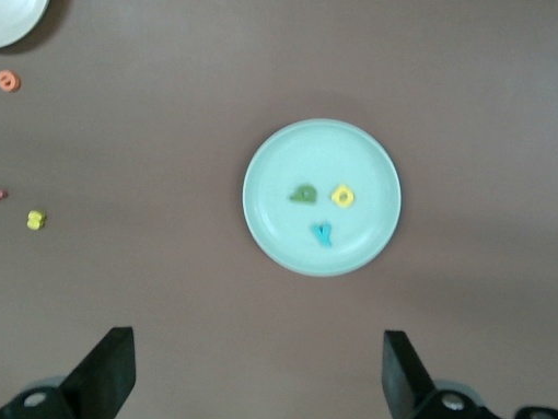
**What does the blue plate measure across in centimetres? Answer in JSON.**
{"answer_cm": 19.7}

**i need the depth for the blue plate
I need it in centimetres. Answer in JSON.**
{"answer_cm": 55.1}

